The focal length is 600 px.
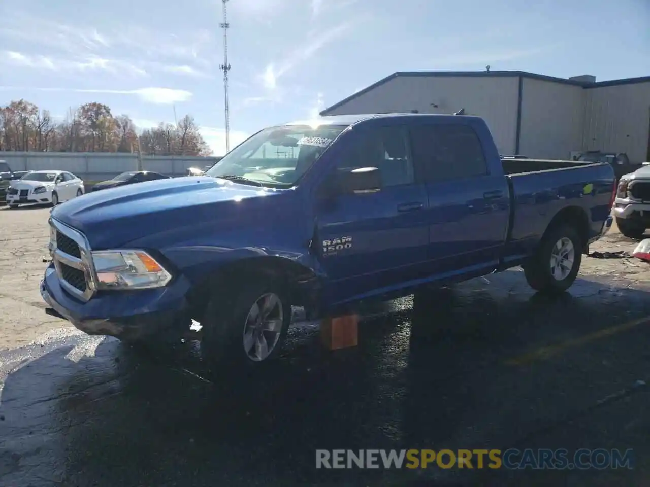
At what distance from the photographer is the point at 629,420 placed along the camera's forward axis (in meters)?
3.77

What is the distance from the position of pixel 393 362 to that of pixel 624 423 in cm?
170

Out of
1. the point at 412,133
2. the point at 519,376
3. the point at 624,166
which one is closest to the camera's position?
the point at 519,376

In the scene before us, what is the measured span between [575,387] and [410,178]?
2.11 meters

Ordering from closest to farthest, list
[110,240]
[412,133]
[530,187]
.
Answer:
[110,240], [412,133], [530,187]

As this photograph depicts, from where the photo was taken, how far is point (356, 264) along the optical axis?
4723 millimetres

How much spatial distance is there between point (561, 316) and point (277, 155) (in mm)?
3431

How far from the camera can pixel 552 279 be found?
696cm

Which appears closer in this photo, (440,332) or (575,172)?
(440,332)

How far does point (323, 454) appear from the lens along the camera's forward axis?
131 inches

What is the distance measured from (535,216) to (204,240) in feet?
13.0

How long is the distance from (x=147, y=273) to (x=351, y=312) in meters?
2.07

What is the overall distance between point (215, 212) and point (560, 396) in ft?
8.78

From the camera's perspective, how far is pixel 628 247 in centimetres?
1098

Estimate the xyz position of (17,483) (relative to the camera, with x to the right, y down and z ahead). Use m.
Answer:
(-1.54, 1.20, 2.99)

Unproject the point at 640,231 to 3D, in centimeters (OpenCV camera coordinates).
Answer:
(598, -23, 1134)

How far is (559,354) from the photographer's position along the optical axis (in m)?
5.01

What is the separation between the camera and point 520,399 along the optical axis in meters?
4.06

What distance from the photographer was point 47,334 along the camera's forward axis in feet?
17.9

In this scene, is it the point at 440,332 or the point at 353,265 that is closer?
the point at 353,265

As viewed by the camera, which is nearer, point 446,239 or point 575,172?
point 446,239

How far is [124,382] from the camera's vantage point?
433 cm

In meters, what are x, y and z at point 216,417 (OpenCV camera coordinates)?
(-0.68, 1.09, 3.74)
